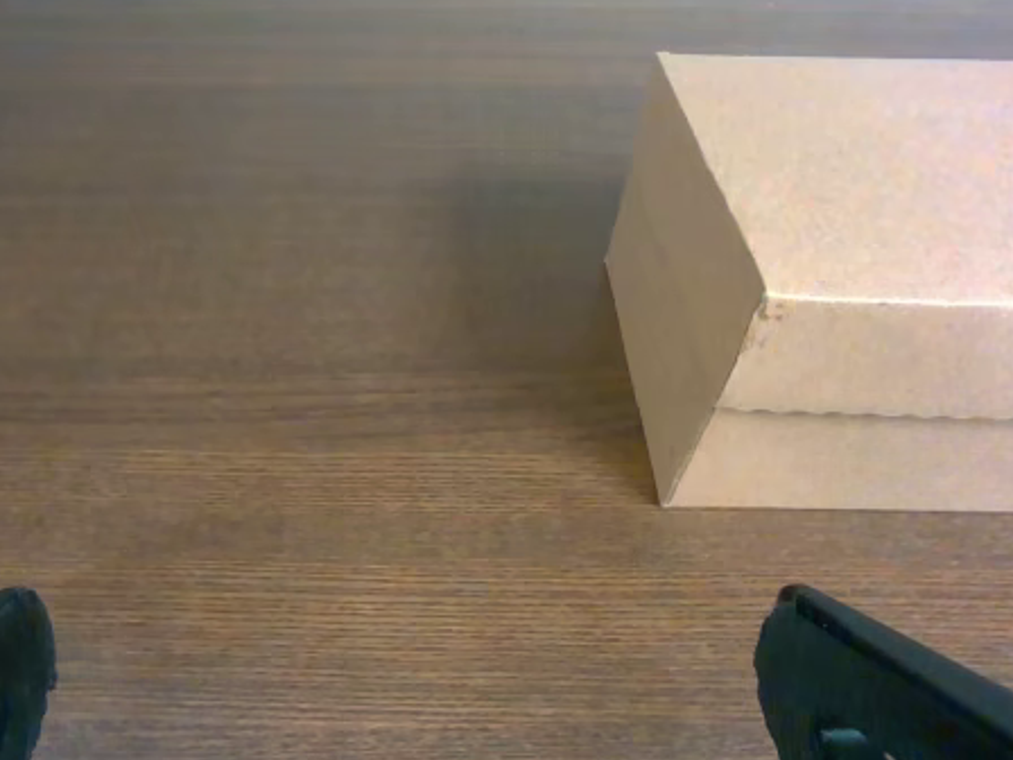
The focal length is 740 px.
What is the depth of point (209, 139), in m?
0.419
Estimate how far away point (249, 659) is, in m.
0.223
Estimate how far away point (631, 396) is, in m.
0.292
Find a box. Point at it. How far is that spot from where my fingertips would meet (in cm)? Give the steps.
Where the fingertips would meet: at (411, 624), depth: about 9.5 cm
Box: at (876, 252), depth: about 19.0 cm
Forward = object depth - fingertip depth = 19.0 - 9.5 = 9.5 cm
Right of the fingertips: about 12.0 cm
Down from the fingertips: about -6.3 cm
Straight-line distance = sqrt(forward^2 + right^2 + down^2) = sqrt(9.5^2 + 12.0^2 + (-6.3)^2) = 16.6 cm
